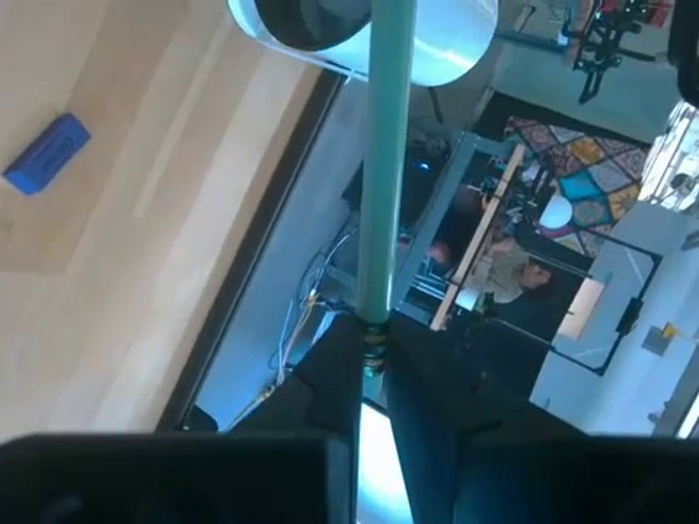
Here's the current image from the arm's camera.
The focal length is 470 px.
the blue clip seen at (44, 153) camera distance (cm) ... 25.6
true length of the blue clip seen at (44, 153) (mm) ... 51
